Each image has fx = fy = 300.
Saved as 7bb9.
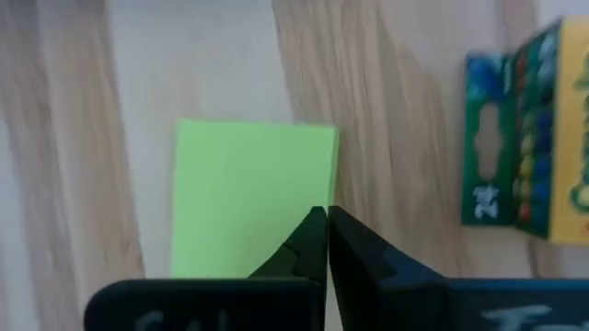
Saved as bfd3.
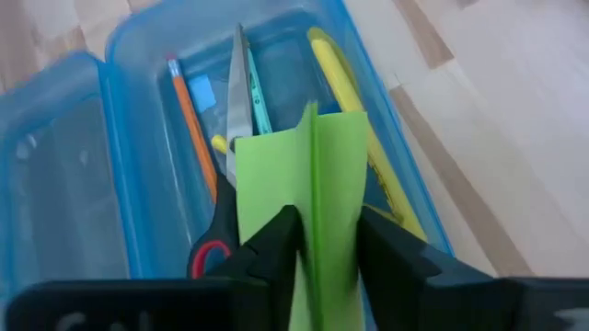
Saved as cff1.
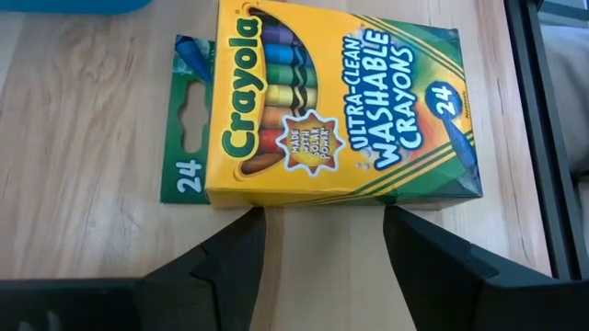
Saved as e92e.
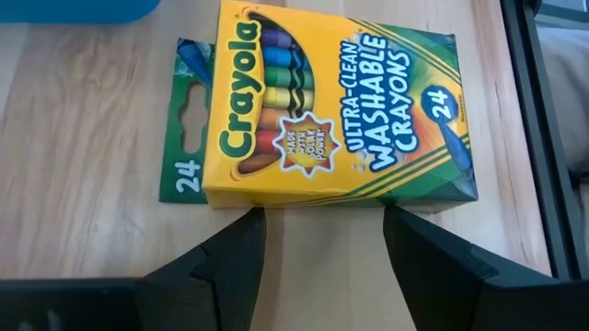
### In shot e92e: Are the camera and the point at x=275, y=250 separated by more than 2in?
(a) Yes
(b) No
(a) Yes

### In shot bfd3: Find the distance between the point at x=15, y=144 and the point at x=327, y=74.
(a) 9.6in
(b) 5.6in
(a) 9.6in

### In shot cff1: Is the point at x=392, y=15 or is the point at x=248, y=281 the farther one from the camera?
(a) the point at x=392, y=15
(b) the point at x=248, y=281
(a) the point at x=392, y=15

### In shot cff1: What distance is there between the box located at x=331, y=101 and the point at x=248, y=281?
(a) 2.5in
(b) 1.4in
(a) 2.5in

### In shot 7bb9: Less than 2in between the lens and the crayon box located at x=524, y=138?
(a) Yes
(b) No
(b) No

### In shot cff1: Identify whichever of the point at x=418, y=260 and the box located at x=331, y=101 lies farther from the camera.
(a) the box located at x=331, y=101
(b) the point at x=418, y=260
(a) the box located at x=331, y=101

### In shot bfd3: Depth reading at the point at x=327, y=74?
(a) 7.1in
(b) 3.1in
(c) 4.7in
(a) 7.1in

